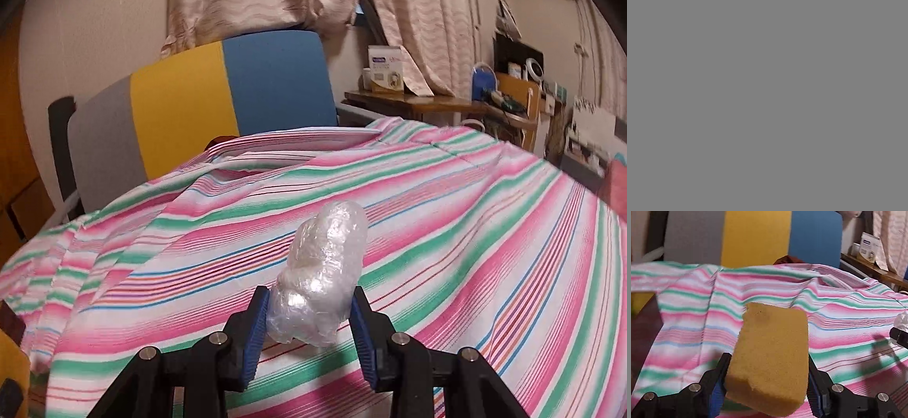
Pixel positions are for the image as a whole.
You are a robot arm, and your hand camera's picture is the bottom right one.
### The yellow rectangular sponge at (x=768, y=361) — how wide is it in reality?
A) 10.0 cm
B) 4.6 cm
B

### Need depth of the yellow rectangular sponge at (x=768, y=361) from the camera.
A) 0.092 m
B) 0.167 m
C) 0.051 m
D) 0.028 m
A

